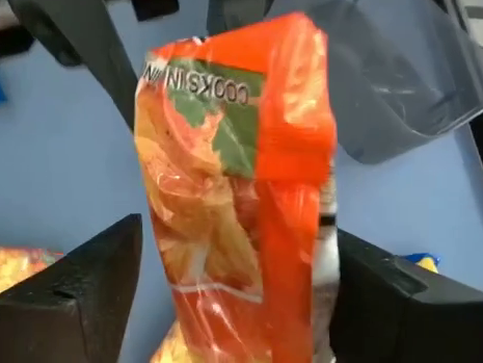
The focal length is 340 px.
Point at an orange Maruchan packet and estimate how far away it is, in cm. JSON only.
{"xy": [234, 127], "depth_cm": 7.0}
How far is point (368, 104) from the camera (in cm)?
26.4
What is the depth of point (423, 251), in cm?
29.2
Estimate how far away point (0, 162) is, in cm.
30.1
